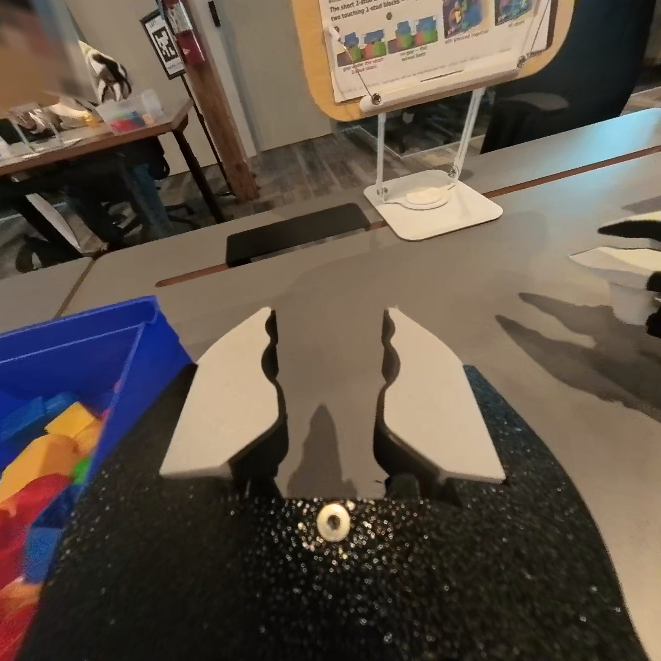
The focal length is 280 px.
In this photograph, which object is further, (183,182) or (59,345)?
(183,182)

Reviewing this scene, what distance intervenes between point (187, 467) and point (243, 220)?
1.888ft

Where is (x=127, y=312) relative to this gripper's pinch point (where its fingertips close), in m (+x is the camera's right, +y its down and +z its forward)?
(-0.188, -0.007, 0.112)

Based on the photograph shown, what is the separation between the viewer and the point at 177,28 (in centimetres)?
157.5

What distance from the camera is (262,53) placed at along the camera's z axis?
2.740 m

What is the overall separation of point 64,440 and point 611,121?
1.026 meters

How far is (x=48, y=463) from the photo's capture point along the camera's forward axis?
0.203 m

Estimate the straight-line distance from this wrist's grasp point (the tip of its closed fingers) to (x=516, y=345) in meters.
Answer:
0.226

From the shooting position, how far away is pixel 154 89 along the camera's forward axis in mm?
2735

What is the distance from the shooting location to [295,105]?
308.0 centimetres

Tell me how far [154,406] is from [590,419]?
0.295 meters

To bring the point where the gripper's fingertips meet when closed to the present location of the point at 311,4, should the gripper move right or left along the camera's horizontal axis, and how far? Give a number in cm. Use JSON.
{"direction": "left", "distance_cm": 2.1}

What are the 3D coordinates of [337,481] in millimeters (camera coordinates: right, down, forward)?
(6, 120, 221)

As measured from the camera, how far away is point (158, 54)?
1.951 m

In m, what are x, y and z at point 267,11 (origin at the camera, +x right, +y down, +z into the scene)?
(-0.582, -2.944, 2.557)

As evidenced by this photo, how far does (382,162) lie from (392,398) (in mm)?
466

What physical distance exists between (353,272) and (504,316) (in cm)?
19.2

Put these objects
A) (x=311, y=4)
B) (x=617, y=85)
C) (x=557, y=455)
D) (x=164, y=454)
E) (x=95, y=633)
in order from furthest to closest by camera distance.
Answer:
1. (x=617, y=85)
2. (x=311, y=4)
3. (x=557, y=455)
4. (x=164, y=454)
5. (x=95, y=633)

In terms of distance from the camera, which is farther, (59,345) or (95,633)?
(59,345)

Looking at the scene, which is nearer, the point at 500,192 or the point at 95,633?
the point at 95,633

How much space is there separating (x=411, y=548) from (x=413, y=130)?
335.1cm

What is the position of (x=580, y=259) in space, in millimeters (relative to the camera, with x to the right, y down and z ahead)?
(200, -57, 221)

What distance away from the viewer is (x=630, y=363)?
0.243m

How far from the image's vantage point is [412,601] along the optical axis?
0.135 feet

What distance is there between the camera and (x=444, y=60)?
34.7 centimetres

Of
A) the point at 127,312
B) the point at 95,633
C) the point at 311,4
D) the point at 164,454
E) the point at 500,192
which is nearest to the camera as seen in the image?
the point at 95,633

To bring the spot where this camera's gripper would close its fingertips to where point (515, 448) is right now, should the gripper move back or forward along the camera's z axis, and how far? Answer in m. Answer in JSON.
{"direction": "back", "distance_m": 0.077}
